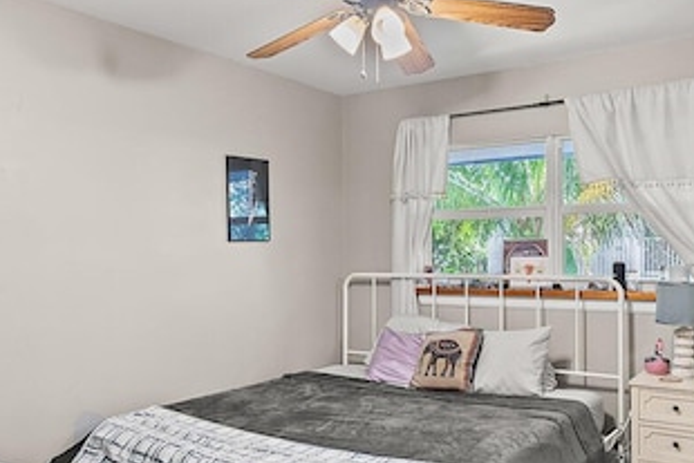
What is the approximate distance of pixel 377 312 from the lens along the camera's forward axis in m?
4.87

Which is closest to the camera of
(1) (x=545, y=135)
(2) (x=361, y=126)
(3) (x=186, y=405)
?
(3) (x=186, y=405)

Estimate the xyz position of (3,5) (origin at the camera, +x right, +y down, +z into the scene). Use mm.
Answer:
(-1494, -980, 3297)

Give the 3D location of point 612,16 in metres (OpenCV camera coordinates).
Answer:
(1.33, -1.06, 3.46)

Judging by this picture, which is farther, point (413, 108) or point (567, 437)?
point (413, 108)

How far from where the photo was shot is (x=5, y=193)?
10.7 ft

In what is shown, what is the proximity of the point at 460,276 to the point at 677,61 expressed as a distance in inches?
68.7

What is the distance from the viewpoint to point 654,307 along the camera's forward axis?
3.70 metres

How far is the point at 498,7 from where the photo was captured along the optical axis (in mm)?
2554

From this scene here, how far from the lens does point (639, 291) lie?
12.4 ft

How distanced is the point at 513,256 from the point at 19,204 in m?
2.73

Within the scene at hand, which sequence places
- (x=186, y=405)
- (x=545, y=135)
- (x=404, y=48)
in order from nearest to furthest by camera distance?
(x=404, y=48) → (x=186, y=405) → (x=545, y=135)

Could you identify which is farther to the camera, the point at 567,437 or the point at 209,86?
the point at 209,86

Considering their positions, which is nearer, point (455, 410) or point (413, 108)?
point (455, 410)

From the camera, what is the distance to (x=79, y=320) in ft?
11.5

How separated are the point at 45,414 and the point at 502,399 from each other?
2218 millimetres

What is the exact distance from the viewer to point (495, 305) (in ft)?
14.2

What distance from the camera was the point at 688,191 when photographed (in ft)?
12.0

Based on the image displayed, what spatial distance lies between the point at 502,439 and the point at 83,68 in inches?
104

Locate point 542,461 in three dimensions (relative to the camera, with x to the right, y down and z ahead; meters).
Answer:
(0.82, 0.96, 2.78)

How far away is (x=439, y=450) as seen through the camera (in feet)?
8.75

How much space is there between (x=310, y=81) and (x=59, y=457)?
280 cm

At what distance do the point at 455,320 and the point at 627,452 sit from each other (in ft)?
4.46
